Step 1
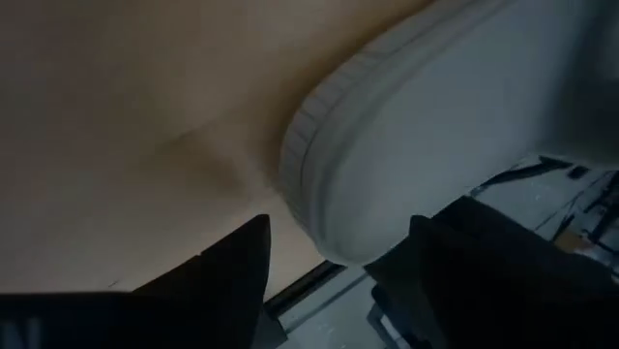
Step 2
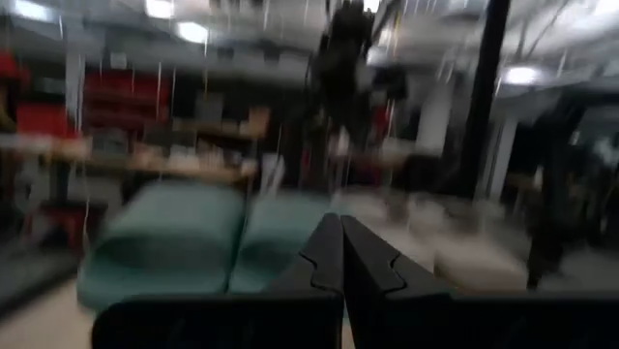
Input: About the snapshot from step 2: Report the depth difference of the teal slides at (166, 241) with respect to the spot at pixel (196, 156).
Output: -227.7 cm
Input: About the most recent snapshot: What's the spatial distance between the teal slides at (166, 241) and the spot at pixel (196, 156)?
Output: 242.7 cm
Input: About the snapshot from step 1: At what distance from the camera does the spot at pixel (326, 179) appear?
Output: 10.3 cm
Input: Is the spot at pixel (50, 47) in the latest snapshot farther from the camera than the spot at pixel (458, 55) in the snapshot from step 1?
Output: Yep
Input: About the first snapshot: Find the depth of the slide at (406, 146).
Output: 11.3 cm
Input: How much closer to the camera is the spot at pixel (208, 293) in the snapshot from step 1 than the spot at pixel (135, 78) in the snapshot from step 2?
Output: 388.8 cm
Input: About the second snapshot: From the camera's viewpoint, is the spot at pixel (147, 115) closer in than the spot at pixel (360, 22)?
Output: Nope
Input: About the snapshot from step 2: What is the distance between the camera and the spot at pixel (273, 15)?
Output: 419.1 cm
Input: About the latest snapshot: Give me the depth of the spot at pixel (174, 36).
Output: 403.1 cm
